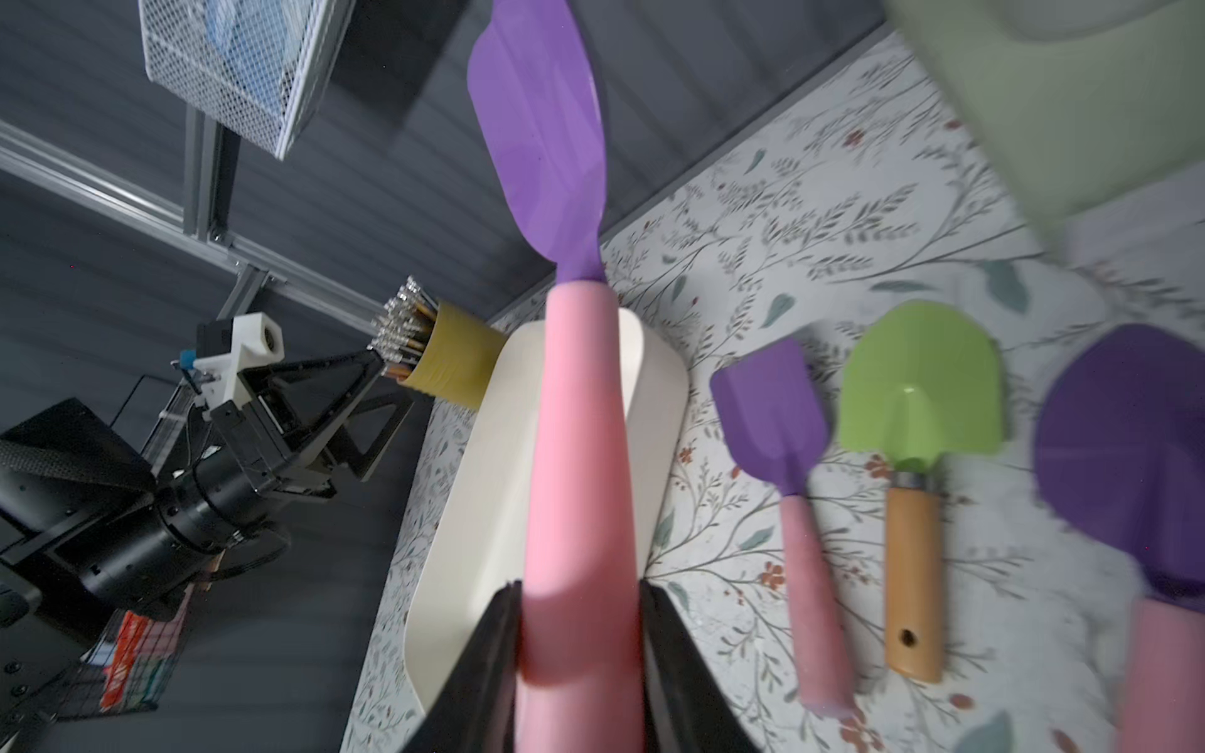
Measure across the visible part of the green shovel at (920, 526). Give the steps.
Physical span: about 19.1 cm
Edge pixels: (920, 301), (920, 679)
Apparent span = 679 - 301 = 378 px
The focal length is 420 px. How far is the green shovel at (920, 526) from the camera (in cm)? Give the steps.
Depth = focal length * physical span / apparent span = 420 * 19.1 / 378 = 21.2 cm
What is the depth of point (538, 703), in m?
0.065
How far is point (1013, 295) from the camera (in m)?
0.229
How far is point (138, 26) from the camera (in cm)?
46.3
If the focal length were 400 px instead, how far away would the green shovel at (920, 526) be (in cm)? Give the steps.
Depth = focal length * physical span / apparent span = 400 * 19.1 / 378 = 20.2 cm
